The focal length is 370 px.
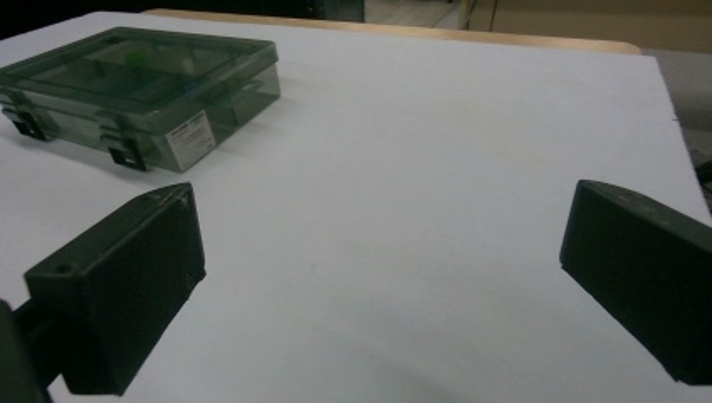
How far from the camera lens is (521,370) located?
137 mm

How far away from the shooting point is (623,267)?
0.224 ft

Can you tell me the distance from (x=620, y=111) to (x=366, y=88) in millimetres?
201

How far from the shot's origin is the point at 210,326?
0.161 meters

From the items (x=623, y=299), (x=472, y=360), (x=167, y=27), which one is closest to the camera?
(x=623, y=299)

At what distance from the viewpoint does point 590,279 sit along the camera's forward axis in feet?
0.252

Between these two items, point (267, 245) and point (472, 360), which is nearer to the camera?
point (472, 360)

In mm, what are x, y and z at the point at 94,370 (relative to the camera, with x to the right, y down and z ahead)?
(-41, 27, 57)

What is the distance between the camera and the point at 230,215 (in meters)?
0.215

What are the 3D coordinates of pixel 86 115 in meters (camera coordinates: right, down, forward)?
(-0.181, -0.058, 0.244)

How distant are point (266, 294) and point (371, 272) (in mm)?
51

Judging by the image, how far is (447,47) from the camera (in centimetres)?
39.5

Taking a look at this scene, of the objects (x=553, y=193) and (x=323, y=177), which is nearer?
(x=553, y=193)

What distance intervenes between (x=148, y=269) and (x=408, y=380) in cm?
10.7

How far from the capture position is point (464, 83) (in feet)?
1.072

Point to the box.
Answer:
(140, 79)

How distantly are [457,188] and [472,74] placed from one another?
170 mm

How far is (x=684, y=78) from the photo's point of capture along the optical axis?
172.1cm
